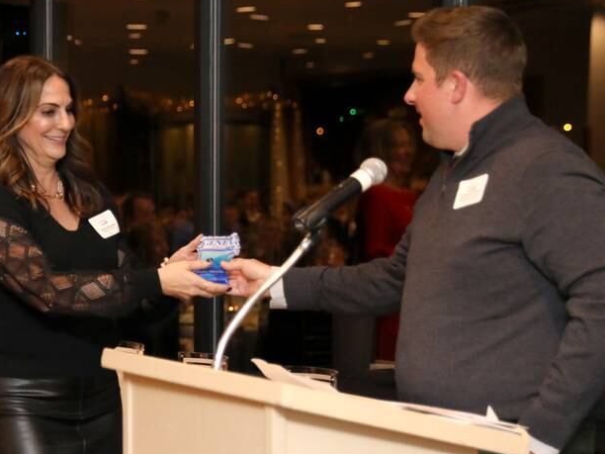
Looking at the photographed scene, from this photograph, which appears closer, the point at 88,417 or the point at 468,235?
the point at 468,235

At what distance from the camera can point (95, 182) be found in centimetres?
307

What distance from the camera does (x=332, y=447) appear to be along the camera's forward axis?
1.73 m

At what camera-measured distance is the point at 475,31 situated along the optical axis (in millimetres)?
2138

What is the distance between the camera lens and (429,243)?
218cm

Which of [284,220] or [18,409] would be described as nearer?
[18,409]

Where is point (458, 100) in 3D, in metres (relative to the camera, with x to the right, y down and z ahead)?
(0.31, -0.25, 2.17)

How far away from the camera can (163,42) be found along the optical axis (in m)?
4.13

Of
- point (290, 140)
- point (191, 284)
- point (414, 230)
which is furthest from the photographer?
point (290, 140)

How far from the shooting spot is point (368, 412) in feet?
5.37

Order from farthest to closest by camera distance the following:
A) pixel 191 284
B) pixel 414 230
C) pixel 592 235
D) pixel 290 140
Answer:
1. pixel 290 140
2. pixel 191 284
3. pixel 414 230
4. pixel 592 235

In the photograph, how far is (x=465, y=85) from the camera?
215 cm

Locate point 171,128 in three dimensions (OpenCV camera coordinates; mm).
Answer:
(-502, -379, 4121)

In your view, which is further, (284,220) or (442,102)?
(284,220)

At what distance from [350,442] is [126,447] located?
22.7 inches

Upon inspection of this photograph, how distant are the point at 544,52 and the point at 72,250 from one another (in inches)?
53.2

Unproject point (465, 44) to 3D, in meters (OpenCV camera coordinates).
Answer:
(0.32, -0.36, 2.14)

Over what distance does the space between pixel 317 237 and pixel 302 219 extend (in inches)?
2.3

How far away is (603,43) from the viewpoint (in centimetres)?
275

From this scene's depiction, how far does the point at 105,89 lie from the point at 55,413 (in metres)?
1.98

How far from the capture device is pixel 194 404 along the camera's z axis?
189cm

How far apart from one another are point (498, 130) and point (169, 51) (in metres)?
2.21

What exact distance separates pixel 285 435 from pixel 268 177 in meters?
2.13
